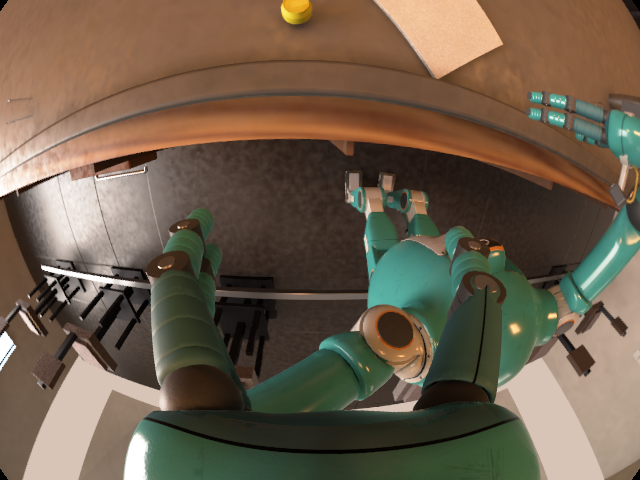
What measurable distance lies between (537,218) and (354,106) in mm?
2196

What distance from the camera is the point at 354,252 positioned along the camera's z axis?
1.58 metres

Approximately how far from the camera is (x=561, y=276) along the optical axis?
5.088 ft

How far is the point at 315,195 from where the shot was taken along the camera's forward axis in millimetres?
1384

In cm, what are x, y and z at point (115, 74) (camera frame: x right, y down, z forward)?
(-42.3, -34.2, 27.0)

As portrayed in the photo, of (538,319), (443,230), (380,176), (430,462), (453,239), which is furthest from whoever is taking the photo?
(443,230)

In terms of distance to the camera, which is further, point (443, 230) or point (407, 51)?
point (443, 230)

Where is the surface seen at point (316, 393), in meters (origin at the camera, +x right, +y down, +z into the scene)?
(-0.004, 0.174, 0.229)

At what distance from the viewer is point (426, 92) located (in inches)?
12.23

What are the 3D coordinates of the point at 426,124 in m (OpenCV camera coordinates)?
(0.237, -0.257, 0.448)

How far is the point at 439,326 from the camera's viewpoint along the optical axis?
31.0 cm

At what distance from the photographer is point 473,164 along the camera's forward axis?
1.30 m

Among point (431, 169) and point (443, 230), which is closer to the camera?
point (431, 169)

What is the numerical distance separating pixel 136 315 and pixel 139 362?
1.70 m

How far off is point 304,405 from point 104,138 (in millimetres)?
741

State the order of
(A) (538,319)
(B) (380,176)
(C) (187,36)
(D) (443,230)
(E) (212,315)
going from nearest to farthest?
(E) (212,315) → (C) (187,36) → (A) (538,319) → (B) (380,176) → (D) (443,230)

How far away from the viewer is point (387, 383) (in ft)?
8.26

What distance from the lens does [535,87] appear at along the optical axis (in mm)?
305

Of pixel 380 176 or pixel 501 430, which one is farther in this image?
pixel 380 176

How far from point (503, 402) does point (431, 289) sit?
19.956 ft

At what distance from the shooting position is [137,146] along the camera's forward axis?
43.0 cm

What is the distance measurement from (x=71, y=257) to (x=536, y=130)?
333.8cm

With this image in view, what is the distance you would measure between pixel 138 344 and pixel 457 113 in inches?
133.13
